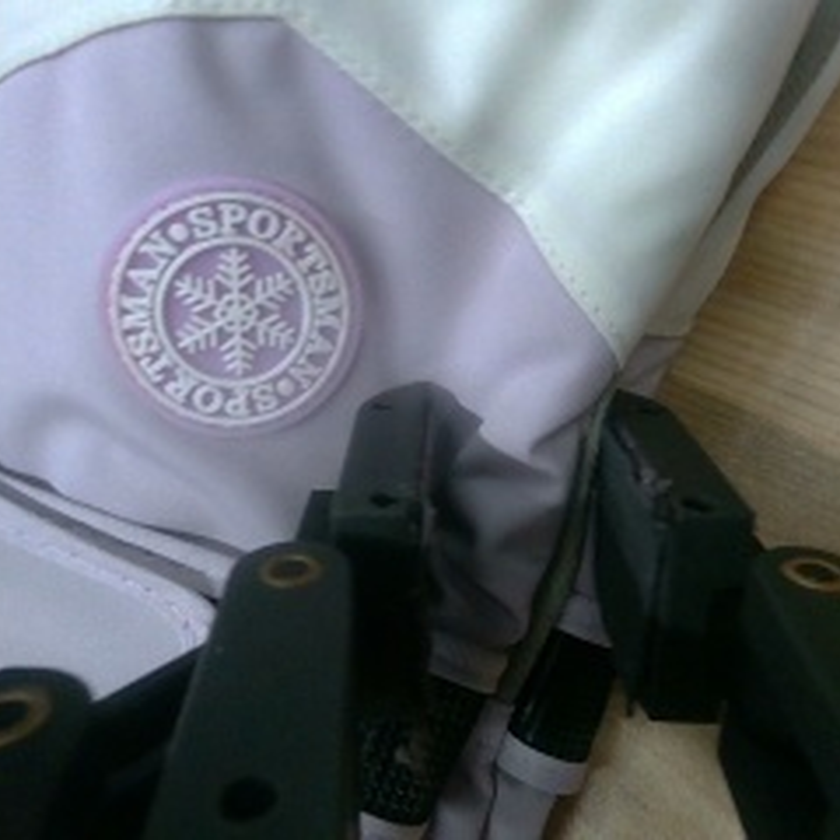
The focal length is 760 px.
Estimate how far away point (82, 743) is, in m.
0.055
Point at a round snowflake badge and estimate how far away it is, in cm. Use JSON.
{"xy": [236, 306], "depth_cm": 9.5}
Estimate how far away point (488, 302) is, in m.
0.094
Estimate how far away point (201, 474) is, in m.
0.101
